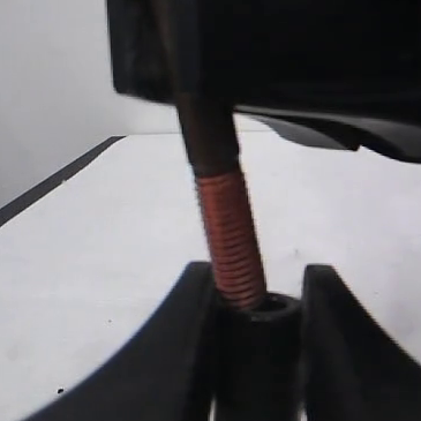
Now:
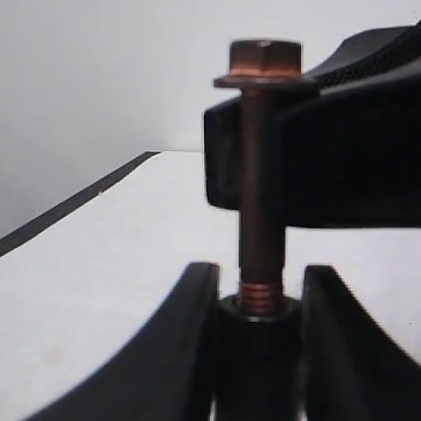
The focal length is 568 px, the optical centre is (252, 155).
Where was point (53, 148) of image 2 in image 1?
[15, 137]
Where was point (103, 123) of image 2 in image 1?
[64, 109]
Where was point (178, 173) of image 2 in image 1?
[143, 156]
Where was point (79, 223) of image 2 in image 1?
[42, 213]
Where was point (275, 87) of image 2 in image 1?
moved
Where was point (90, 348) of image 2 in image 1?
[56, 341]
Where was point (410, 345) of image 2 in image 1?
[376, 315]
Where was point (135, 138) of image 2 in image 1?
[98, 123]
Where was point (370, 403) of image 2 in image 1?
on the gripper
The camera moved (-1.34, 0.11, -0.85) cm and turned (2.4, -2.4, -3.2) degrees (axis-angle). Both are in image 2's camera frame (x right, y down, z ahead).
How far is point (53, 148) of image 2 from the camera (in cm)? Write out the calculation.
Match in image 1: (15, 137)
Lens distortion: small
With the camera's turn undone = (15, 137) rotated by (-2.4, 2.4, 3.2) degrees = (43, 149)
Shift in x = 43 - 53 = -10 px
Pixels from centre = 43 - 252 = -209 px
Depth = (focal length × move right - pixels from centre × move ahead) / shift = (568 × (-1.34) - (-209) × (-0.85)) / (-10) = (-761.12 - 177.65) / (-10) = -938.77 / (-10) = 93.9 cm
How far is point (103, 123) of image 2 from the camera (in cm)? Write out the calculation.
Match in image 1: (64, 109)
Lens distortion: small
With the camera's turn undone = (64, 109) rotated by (-2.4, 2.4, 3.2) degrees = (93, 124)
Shift in x = 93 - 103 = -10 px
Pixels from centre = 93 - 252 = -159 px
Depth = (focal length × move right - pixels from centre × move ahead) / shift = (568 × (-1.34) - (-159) × (-0.85)) / (-10) = (-761.12 - 135.15) / (-10) = -896.27 / (-10) = 89.6 cm
